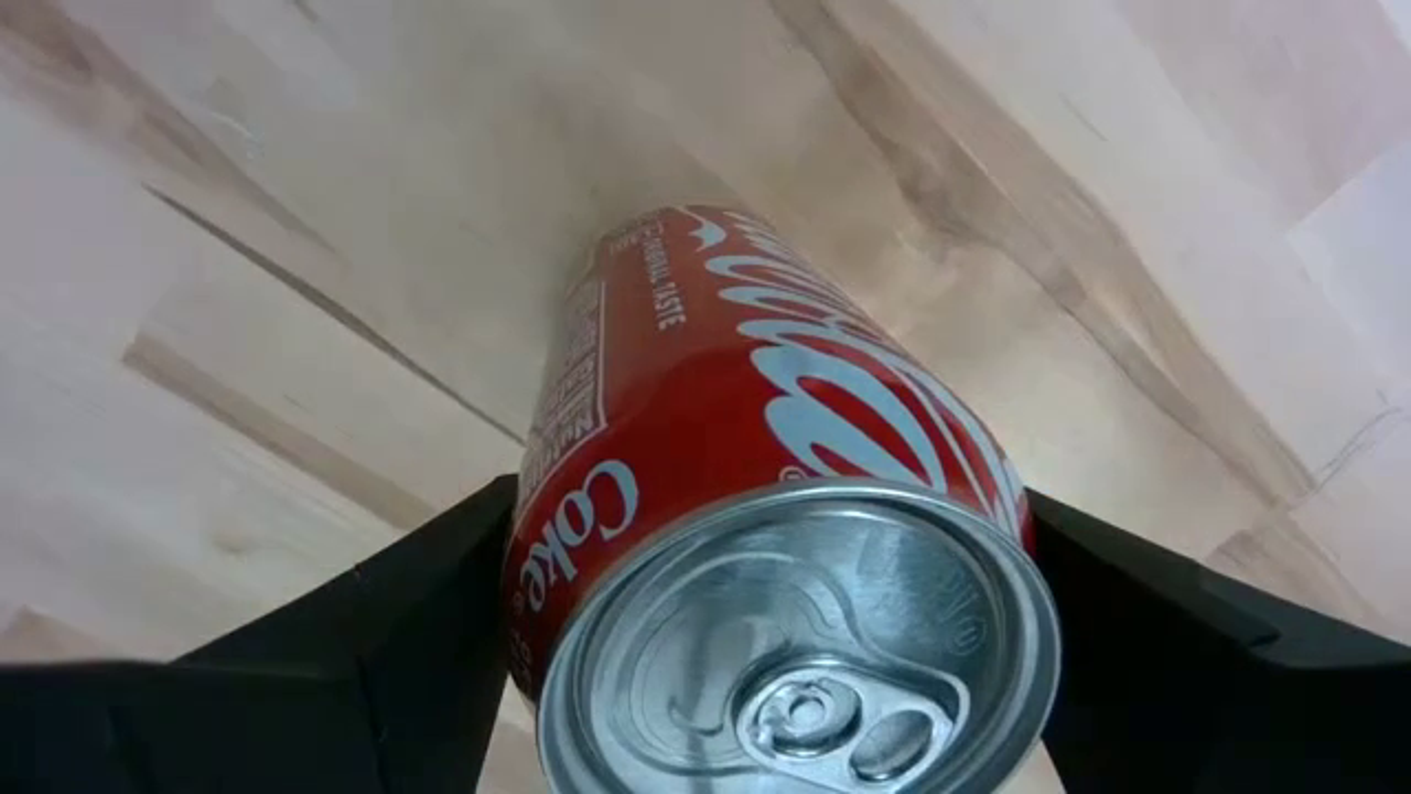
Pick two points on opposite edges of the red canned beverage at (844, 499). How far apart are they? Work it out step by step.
True size ≈ 5.7 cm
Edges: (518, 501), (1023, 498)
Size in the image = √((1023 − 518)² + (501 − 498)²) = 505 px
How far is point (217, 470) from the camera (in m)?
0.190
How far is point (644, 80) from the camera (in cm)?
16.0
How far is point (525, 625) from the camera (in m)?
0.075
